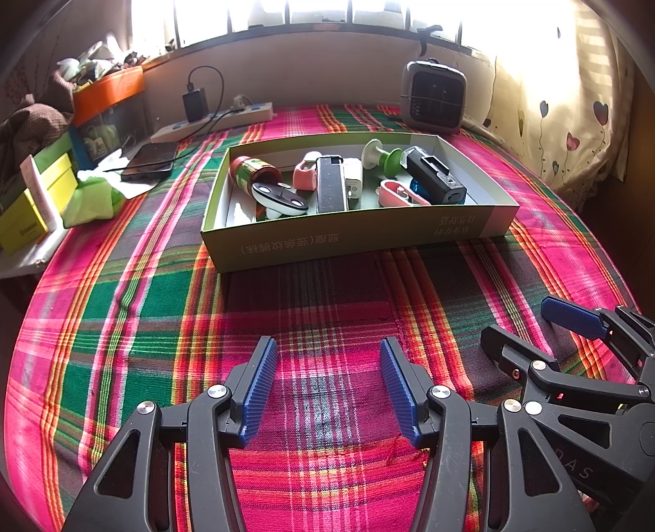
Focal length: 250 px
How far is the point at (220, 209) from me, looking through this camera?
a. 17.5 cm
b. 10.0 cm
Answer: a. 17.5 cm
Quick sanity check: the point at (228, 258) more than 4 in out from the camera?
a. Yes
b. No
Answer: a. Yes
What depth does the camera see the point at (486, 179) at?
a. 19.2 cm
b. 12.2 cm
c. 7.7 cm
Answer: a. 19.2 cm
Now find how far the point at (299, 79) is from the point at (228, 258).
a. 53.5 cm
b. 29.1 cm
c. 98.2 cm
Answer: a. 53.5 cm
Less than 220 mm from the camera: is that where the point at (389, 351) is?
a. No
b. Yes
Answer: b. Yes
